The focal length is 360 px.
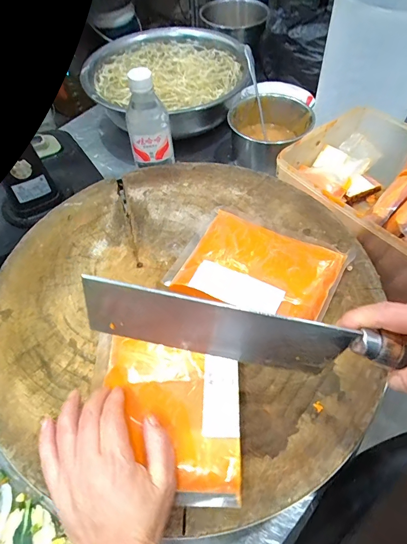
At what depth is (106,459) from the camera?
26.6 cm

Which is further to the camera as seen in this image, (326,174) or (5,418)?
(326,174)

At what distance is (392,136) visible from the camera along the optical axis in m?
0.602

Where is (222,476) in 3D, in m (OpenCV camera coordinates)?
(0.015, 0.167, 0.292)

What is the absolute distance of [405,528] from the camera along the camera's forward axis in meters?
0.202

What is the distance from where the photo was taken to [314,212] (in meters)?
0.485

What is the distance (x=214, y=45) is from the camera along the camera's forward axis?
78.7 cm

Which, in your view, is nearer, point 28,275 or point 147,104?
point 28,275

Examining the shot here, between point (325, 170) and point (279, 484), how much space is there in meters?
0.460

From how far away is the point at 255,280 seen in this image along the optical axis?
0.392 meters

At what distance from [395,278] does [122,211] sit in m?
0.380

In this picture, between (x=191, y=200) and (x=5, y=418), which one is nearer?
(x=5, y=418)

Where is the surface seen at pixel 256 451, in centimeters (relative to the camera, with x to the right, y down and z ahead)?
(4.8, 16.2, 32.3)

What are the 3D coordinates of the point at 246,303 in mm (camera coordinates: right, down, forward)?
(45, 33, 378)

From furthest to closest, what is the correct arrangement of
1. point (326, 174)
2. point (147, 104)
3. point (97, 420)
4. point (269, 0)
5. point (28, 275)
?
point (269, 0) > point (326, 174) > point (147, 104) > point (28, 275) > point (97, 420)

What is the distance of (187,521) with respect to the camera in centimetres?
29.3

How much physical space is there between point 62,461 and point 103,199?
0.342m

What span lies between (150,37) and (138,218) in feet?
1.811

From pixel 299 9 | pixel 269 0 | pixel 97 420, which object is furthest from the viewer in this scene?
pixel 269 0

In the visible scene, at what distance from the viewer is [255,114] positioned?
0.700m

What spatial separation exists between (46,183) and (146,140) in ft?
0.539

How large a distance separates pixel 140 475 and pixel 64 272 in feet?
0.867

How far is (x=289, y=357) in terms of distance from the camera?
300 millimetres
